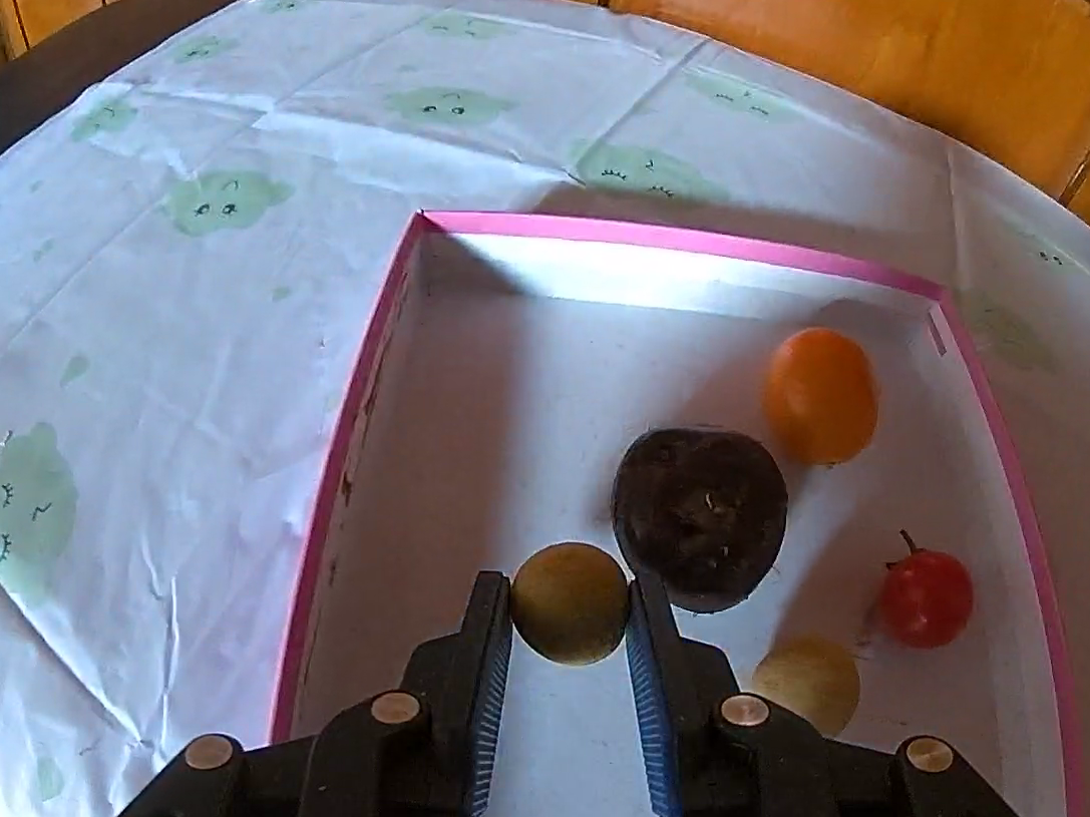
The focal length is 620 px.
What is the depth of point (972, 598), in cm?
13.2
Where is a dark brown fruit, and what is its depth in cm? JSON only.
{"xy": [701, 519], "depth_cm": 13.4}
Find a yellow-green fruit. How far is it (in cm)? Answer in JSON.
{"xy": [571, 602], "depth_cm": 10.7}
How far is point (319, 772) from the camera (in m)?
0.06
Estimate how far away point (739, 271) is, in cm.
19.1
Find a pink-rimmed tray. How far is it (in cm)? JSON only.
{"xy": [676, 237], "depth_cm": 18.7}
